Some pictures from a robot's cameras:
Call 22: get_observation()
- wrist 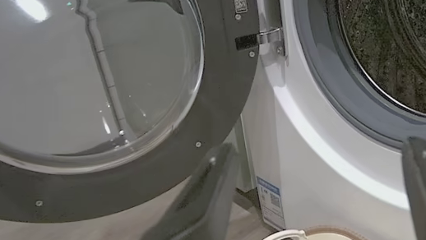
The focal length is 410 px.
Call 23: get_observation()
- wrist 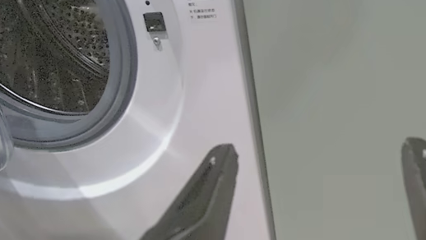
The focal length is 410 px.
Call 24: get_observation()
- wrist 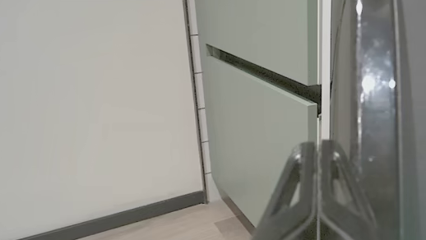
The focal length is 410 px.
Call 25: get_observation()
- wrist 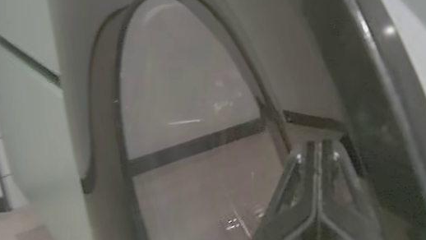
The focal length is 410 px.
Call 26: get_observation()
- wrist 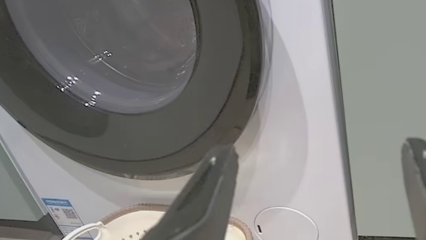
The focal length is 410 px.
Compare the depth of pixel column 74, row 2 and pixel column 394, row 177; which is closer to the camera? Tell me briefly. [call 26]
Pixel column 394, row 177, by the look of it.
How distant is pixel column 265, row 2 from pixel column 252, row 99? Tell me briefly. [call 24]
Just about 20.2 cm.
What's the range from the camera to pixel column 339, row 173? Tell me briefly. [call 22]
Somewhere near 56.9 cm.
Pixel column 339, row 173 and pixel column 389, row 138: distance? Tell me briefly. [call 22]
Looks like 10.8 cm.
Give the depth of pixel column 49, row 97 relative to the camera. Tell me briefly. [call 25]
About 58.1 cm from the camera.
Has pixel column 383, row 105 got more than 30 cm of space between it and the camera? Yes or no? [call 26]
yes
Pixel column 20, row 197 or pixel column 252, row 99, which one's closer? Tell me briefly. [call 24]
Should be pixel column 252, row 99.
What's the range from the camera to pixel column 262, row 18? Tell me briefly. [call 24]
I'd say 63.5 cm.
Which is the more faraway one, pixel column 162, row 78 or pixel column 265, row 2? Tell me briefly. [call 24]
Pixel column 162, row 78 is farther.
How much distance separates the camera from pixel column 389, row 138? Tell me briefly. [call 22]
48.8 cm, roughly.
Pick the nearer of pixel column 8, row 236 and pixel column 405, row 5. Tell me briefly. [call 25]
It looks like pixel column 405, row 5 is nearer.
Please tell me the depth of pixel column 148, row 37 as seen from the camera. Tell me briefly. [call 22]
Pixel column 148, row 37 sits about 50.5 cm away.
